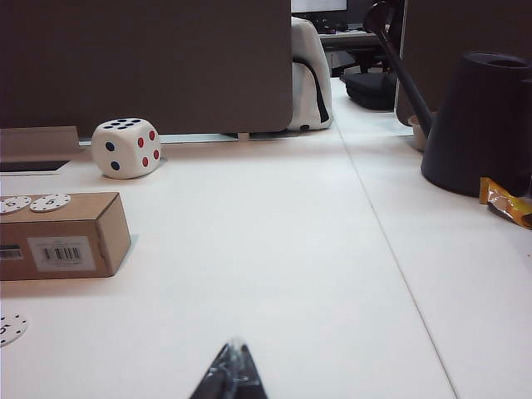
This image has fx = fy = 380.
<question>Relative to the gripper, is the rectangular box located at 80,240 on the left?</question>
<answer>yes</answer>
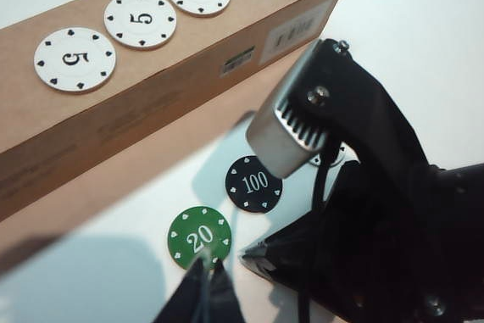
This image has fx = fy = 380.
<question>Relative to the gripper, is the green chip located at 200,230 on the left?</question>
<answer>yes</answer>
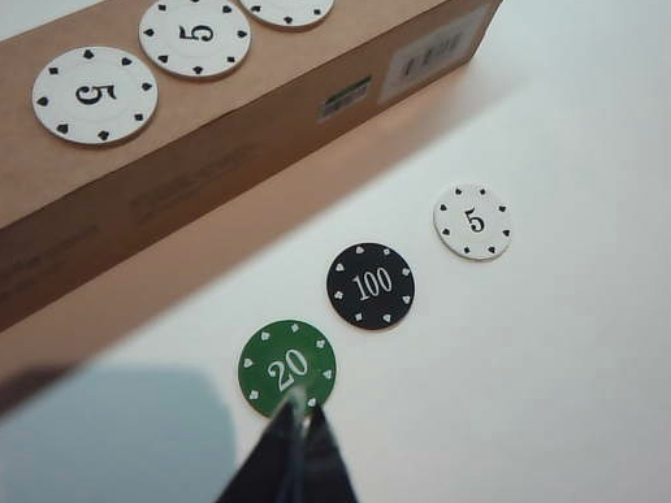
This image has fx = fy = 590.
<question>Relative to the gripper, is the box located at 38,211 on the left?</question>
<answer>yes</answer>
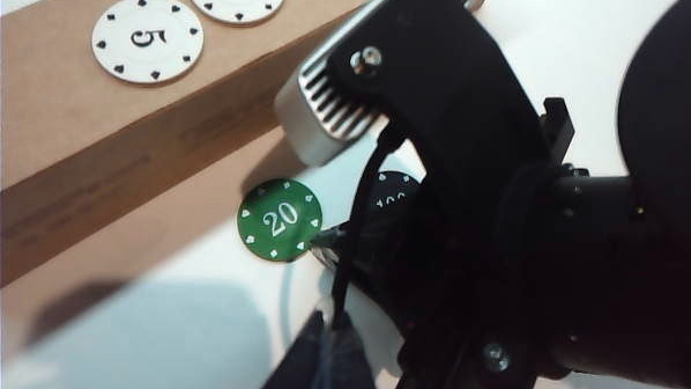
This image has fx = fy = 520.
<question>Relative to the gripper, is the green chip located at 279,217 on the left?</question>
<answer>yes</answer>
